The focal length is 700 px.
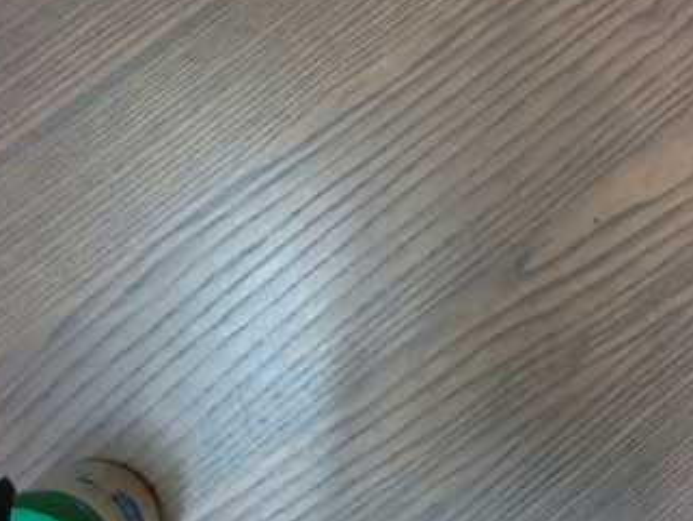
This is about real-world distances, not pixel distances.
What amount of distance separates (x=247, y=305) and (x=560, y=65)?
8.07 inches

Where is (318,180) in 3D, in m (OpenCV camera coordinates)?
(-0.014, -0.041, 0.361)

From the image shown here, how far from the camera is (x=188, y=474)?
0.354 m

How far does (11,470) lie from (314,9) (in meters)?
0.280

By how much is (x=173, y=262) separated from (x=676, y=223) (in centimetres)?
26.0

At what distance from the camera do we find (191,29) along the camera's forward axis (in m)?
0.368

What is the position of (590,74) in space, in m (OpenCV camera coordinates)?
(0.129, -0.098, 0.361)

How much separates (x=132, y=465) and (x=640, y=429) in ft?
0.840

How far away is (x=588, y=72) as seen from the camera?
361mm

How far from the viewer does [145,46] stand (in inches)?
14.51

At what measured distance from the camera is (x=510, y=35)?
36.3cm

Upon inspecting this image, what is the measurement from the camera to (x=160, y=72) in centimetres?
36.7

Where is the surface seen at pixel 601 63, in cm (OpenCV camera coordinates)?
(13.4, -10.4, 36.1)

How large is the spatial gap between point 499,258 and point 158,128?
0.616 feet

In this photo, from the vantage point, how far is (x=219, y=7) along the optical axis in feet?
1.209

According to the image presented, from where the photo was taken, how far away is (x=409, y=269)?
1.172 feet

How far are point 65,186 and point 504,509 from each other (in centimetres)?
27.6

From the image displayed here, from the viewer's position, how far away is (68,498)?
289 millimetres
